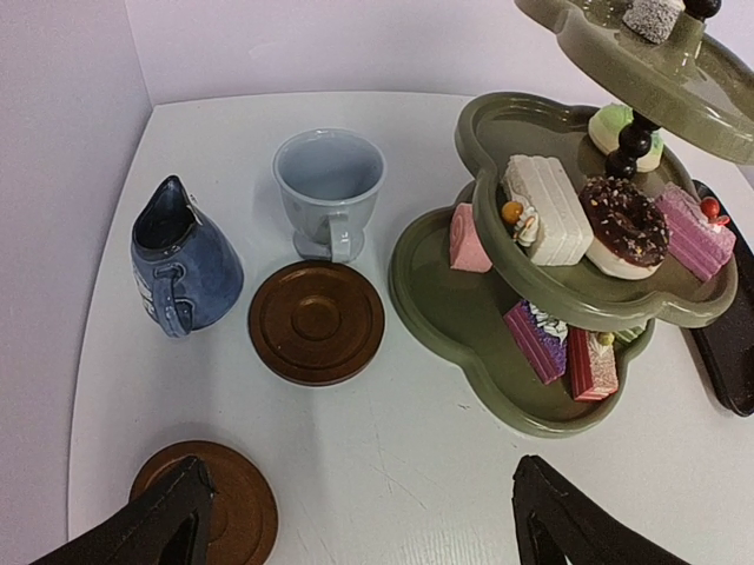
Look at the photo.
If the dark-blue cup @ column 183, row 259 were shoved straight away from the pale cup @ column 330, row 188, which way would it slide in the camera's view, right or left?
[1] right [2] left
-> [2]
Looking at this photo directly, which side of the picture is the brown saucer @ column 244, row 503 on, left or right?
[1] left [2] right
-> [1]
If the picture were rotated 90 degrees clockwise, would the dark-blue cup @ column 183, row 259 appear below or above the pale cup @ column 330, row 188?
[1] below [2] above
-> [2]
